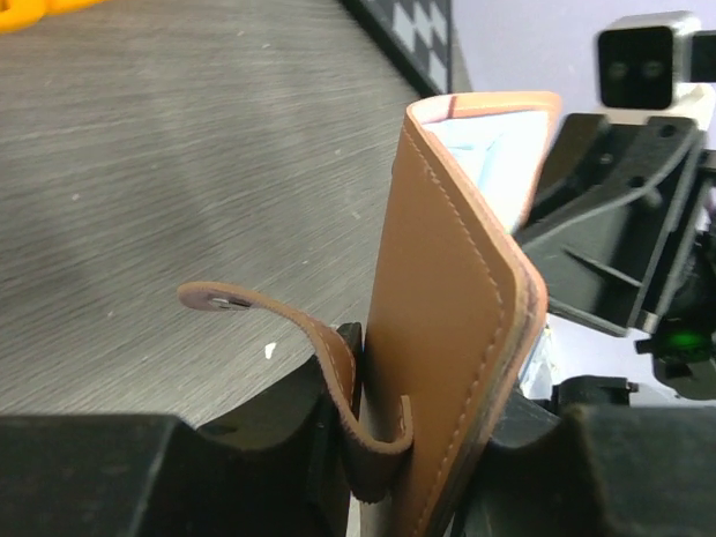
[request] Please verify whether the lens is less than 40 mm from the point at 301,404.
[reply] No
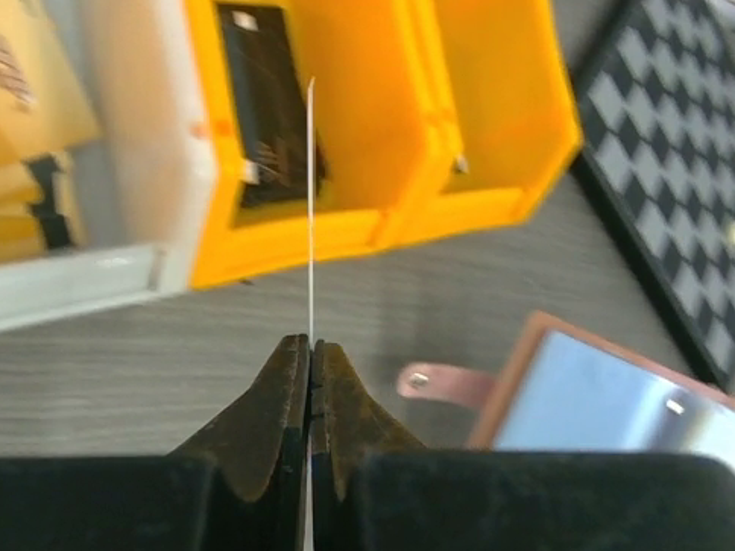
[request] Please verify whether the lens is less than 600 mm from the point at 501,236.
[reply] Yes
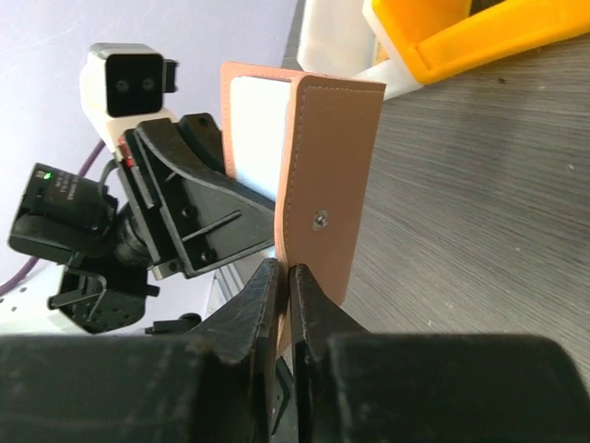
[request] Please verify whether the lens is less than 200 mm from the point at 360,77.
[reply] No
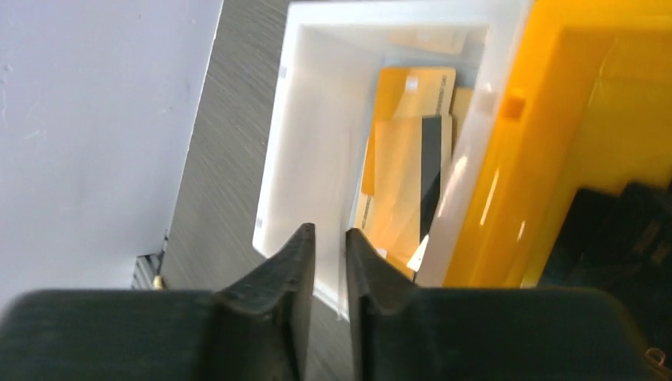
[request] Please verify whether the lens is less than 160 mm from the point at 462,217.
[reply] Yes
